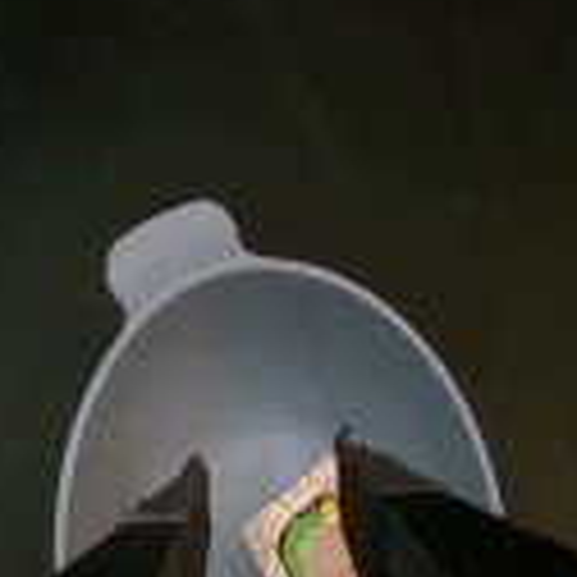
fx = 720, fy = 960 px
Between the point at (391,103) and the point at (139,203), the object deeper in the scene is the point at (391,103).
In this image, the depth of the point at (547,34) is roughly 36.3 cm.
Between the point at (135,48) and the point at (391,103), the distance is 11.3 cm.
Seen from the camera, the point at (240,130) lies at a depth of 30.3 cm.
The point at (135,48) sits 30.7 cm from the camera.
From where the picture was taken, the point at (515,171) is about 32.9 cm away.
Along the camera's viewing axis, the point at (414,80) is 33.4 cm out.
